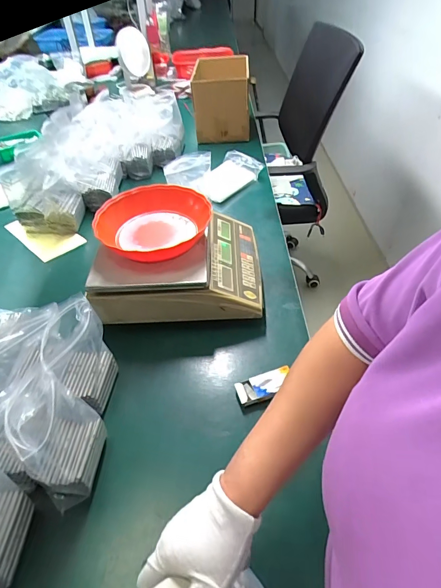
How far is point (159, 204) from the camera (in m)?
0.65
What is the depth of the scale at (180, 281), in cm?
73.3
